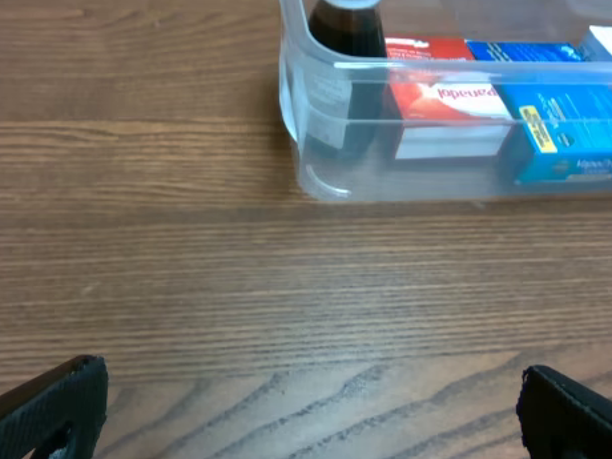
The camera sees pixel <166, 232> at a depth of 22.6 cm.
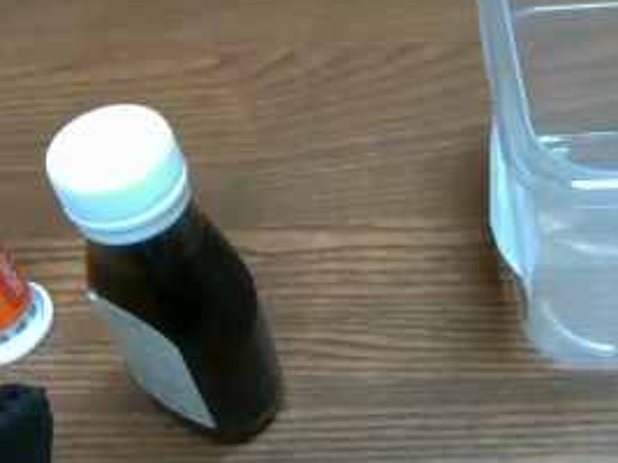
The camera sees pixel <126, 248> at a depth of 18.9 cm.
